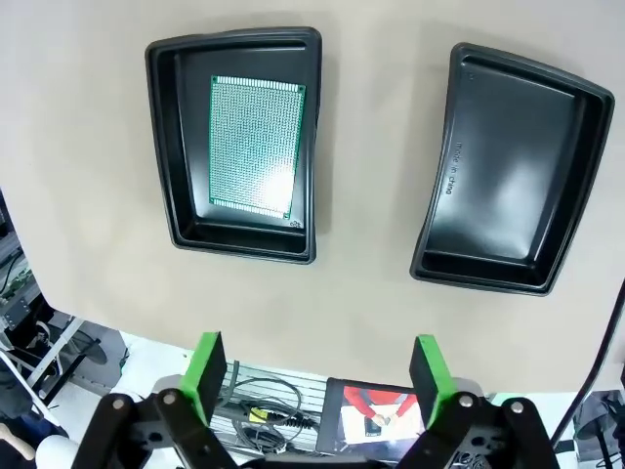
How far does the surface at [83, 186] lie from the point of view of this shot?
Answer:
0.343 m.
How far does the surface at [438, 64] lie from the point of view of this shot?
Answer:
0.223 m.
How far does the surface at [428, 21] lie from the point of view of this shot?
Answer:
0.207 m.
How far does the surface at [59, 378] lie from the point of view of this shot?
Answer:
2.015 m.
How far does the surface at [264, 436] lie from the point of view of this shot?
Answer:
0.824 m.
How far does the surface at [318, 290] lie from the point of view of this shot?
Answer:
0.355 m.
